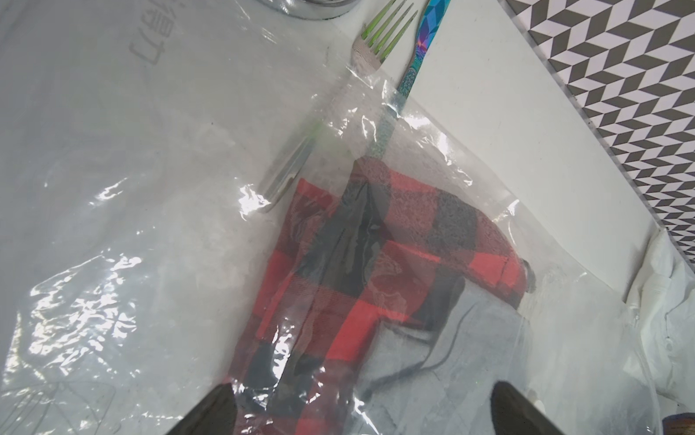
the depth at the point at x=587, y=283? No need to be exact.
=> Depth: 19 in.
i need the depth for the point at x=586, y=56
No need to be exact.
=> Depth: 15 in.
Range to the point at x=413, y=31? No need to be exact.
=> Its depth is about 11 in.
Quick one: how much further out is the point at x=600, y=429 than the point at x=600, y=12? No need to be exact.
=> The point at x=600, y=429 is farther by 6 in.
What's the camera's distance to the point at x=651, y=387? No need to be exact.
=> Its depth is about 22 in.
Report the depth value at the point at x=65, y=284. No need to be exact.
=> Roughly 6 in from the viewpoint.
